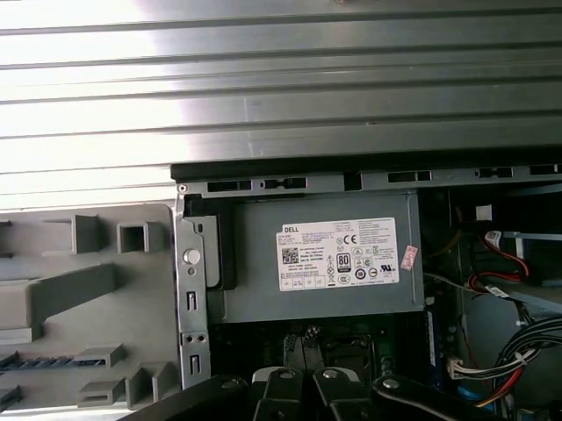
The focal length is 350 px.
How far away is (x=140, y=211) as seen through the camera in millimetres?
374

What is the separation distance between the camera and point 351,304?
0.223 meters

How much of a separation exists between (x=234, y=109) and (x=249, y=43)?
0.076 m

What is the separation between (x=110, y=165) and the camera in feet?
1.244

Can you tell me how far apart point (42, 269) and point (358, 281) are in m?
0.337

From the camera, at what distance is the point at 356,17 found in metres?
0.388

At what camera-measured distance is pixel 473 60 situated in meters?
0.388

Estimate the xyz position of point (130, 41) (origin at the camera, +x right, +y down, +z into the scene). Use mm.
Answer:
(-166, -193, 383)

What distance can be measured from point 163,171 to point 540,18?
457mm

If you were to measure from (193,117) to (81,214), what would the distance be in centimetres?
16.0

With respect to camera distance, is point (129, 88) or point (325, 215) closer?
point (325, 215)

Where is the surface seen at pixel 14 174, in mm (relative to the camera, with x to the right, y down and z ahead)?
(-291, -44, 377)

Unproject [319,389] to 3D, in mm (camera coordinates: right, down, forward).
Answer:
(12, 52, 103)

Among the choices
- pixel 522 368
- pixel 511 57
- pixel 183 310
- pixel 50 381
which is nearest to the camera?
pixel 183 310

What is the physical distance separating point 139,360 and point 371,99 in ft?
1.244

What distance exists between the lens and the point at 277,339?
359 mm

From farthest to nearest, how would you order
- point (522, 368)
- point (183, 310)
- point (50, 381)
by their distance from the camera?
point (50, 381), point (522, 368), point (183, 310)

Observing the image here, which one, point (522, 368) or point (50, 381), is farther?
point (50, 381)

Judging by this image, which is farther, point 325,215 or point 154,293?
point 154,293

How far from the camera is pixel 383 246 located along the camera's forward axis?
8.82 inches

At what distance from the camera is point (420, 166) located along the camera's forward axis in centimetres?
21.5

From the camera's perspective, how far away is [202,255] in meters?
0.209

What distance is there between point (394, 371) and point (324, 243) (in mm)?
221
